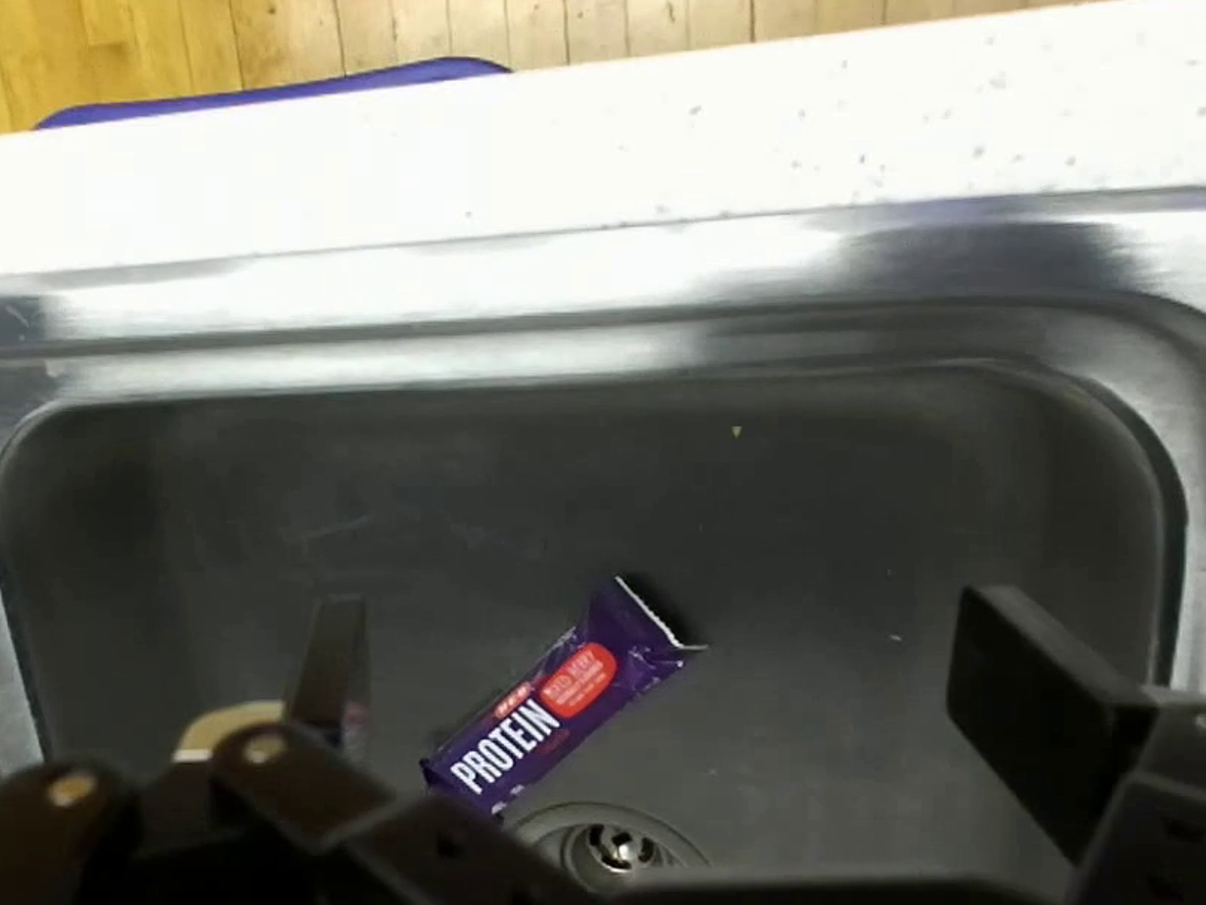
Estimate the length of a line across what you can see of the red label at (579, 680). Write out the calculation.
Physical size ≈ 3.5 cm
Edge pixels: (550, 708), (609, 653)
Size in the image = √((609 - 550)² + (708 - 653)²) = 81 px
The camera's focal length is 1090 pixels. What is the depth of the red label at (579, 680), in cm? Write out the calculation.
Depth = focal length · physical size / size in the image = 1090 · 3.5 / 81 = 47.1 cm
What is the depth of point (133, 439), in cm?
43.9
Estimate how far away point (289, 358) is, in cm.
31.7
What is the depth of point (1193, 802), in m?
0.092
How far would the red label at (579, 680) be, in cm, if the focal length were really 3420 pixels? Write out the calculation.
Depth = focal length · physical size / size in the image = 3420 · 3.5 / 81 = 147.8 cm
